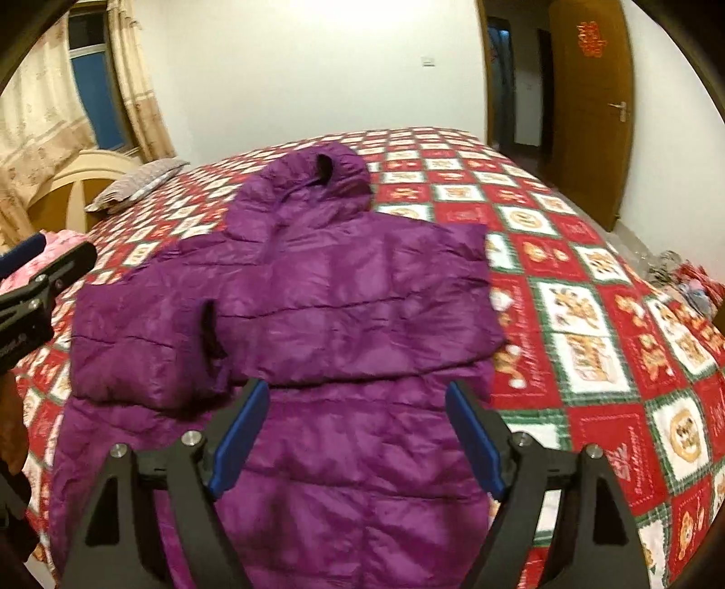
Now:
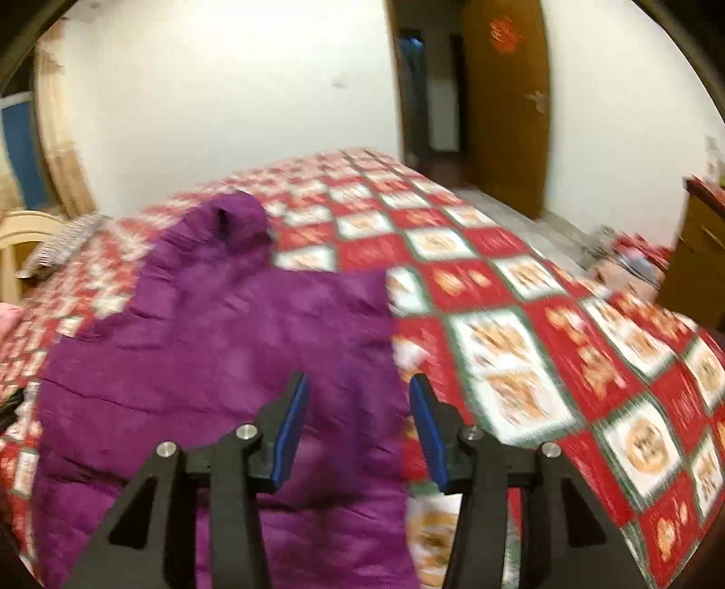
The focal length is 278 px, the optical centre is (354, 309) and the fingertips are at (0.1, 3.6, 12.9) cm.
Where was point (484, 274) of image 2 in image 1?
[565, 253]
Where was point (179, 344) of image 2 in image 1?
[275, 262]
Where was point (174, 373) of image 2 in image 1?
[269, 284]
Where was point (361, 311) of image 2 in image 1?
[462, 255]
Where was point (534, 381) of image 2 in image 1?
[602, 348]
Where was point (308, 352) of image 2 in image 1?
[412, 280]
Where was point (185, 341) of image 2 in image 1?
[282, 260]
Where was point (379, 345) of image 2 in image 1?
[478, 282]
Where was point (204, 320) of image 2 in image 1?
[302, 246]
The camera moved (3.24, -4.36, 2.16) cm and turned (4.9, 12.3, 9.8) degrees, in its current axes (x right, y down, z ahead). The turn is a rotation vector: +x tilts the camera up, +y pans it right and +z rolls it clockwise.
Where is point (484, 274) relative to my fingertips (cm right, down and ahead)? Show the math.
Match in image 1: (565, 253)
Lens distortion: too large to triangulate
Depth by eye: about 30.8 cm
Right of the camera: about 15.7 cm
Down from the camera: about -4.2 cm
From the fingertips = (right, down, depth) - fingertips = (15.7, -4.2, 30.8) - (0.1, 3.6, 12.9) = (15.6, -7.8, 17.9) cm
Between the fingers? no
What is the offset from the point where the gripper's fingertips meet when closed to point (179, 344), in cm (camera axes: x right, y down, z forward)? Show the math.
Match in image 1: (275, 262)
Lens distortion: too large to triangulate
Depth by eye: about 25.7 cm
Right of the camera: about -19.0 cm
Down from the camera: about 3.8 cm
From the fingertips = (right, down, depth) - fingertips = (-19.0, 3.8, 25.7) - (0.1, 3.6, 12.9) = (-19.1, 0.2, 12.8) cm
Between the fingers? no
